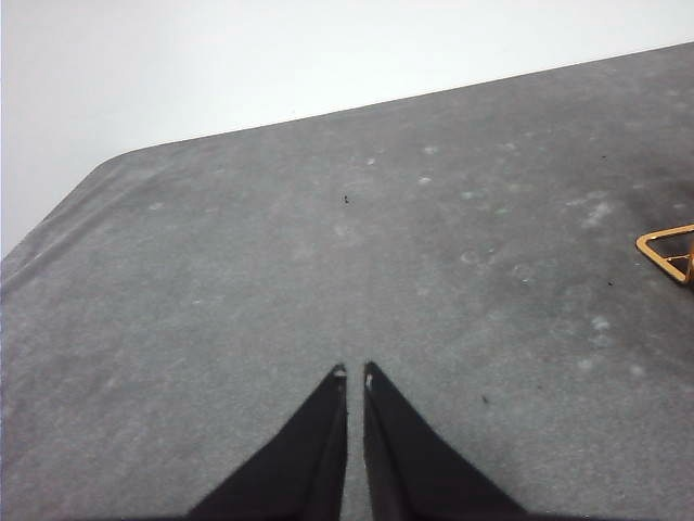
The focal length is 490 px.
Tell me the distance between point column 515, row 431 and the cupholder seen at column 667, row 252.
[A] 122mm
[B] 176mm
B
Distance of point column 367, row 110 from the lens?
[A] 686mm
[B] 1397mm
A
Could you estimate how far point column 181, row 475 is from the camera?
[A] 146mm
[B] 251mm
B
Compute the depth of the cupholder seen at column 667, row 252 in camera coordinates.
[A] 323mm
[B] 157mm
A
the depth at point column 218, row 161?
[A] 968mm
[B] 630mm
B
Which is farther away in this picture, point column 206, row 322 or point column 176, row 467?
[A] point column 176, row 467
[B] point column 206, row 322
B
